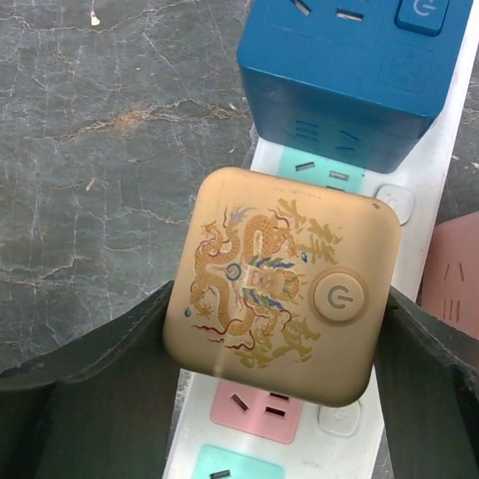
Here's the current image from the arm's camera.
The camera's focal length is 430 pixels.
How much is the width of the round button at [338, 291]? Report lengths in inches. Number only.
0.5
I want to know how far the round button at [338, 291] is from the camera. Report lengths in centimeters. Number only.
10.7
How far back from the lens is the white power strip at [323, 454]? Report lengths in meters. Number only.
0.164
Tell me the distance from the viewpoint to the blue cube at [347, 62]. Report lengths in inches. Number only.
4.6
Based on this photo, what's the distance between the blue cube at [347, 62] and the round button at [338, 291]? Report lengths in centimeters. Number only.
6.2
